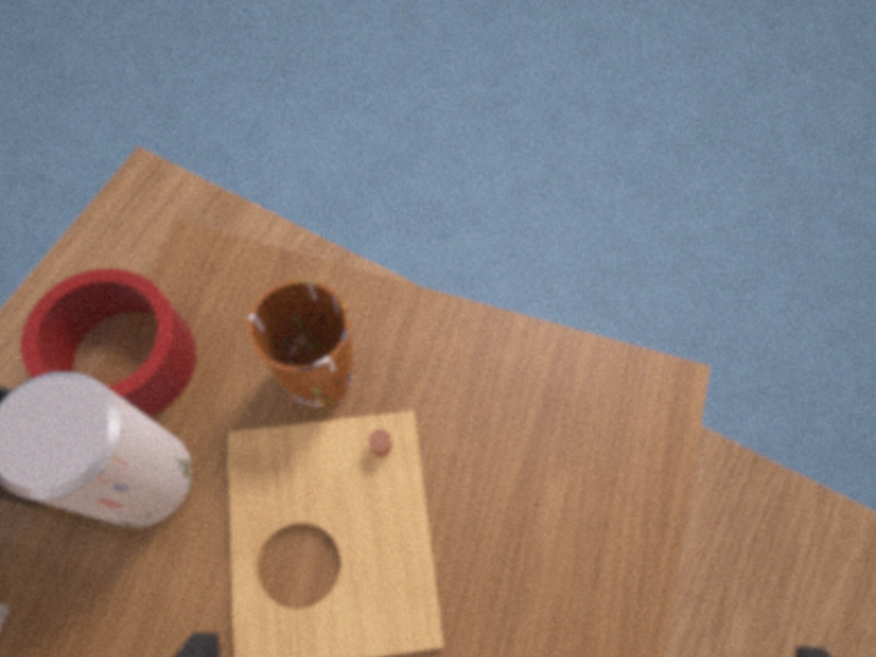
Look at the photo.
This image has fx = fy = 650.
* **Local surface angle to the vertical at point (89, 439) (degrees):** 90°
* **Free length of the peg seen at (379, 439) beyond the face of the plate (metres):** 0.019 m
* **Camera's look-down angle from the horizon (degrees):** 66°
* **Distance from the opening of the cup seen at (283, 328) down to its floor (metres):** 0.083 m
